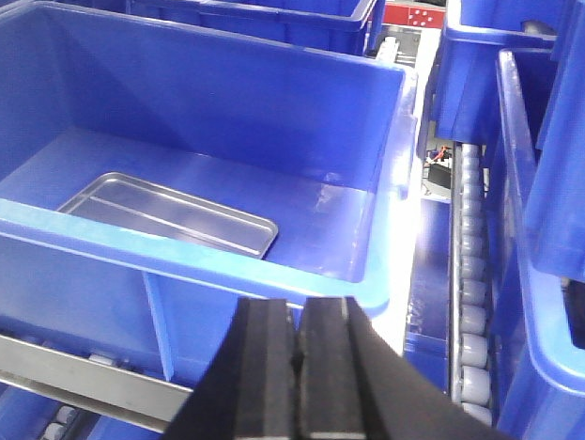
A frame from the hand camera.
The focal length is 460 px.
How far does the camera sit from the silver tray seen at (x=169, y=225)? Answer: 532 millimetres
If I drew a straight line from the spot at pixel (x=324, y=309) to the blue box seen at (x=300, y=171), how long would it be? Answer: 507 millimetres
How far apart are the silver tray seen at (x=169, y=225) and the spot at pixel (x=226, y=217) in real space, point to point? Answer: 66 millimetres
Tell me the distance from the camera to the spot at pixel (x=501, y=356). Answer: 419 millimetres
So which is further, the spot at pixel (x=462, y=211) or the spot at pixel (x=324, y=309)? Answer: The spot at pixel (x=462, y=211)
